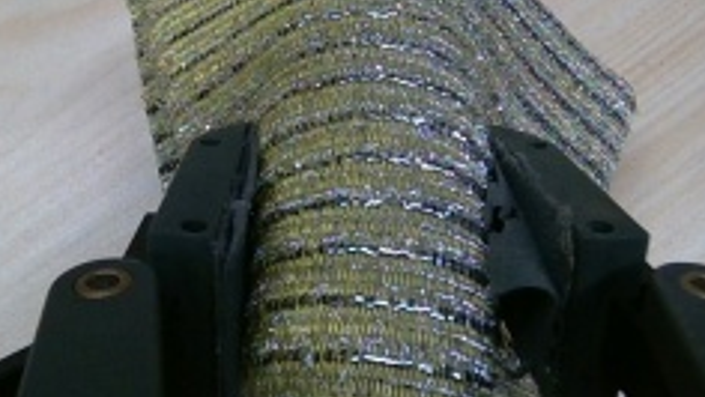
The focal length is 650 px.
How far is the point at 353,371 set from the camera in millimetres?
76

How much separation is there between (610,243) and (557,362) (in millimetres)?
17

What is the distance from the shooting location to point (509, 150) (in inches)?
3.76

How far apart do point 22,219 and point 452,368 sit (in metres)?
0.116

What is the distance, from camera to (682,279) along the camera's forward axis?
0.075 metres

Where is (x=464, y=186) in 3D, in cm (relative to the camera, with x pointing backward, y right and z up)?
(-8.9, 1.5, 0.2)

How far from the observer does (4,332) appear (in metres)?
0.143

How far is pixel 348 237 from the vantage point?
8.3 cm

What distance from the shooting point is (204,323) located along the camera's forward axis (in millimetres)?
77

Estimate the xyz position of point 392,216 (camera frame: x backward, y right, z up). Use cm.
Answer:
(-8.4, 0.5, -0.2)

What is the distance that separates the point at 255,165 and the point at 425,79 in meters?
0.028

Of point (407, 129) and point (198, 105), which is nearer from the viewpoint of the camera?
point (407, 129)

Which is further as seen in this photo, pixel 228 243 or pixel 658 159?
pixel 658 159

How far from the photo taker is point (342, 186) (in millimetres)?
86

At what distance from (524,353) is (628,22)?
0.409 ft

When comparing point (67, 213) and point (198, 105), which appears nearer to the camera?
point (198, 105)

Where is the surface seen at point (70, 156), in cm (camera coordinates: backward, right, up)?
(-15.5, -6.9, 1.0)

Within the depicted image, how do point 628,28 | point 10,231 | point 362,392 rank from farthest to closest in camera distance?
point 628,28
point 10,231
point 362,392

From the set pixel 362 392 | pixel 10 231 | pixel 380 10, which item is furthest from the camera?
pixel 10 231

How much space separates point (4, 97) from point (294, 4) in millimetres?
94

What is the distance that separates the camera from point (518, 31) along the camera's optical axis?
0.125 m

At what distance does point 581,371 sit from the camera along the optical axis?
3.24 inches
